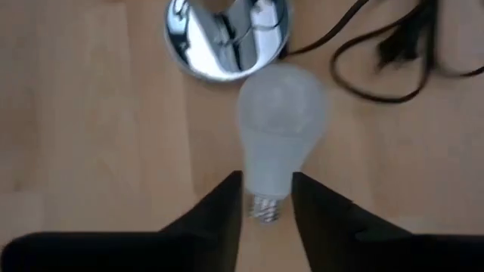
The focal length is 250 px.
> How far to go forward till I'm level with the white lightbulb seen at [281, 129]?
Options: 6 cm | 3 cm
6 cm
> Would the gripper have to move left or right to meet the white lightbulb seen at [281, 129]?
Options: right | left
right
